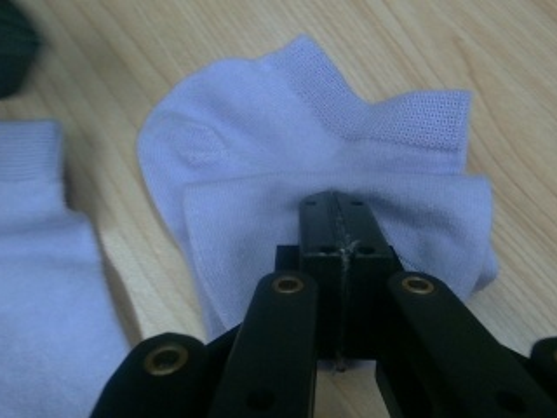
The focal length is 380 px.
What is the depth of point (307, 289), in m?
0.067
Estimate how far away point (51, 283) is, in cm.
10.3
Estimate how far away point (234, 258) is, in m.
0.092
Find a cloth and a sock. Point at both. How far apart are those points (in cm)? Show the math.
Cloth: pixel (263, 134), depth: about 10.6 cm
Sock: pixel (26, 345), depth: about 9.7 cm
Offset across the image: about 8.2 cm
Depth offset = 10.6 - 9.7 = 0.9 cm
Total distance = sqrt(offset across the image^2 + depth offset^2) = sqrt(8.2^2 + 0.9^2) = 8.2 cm
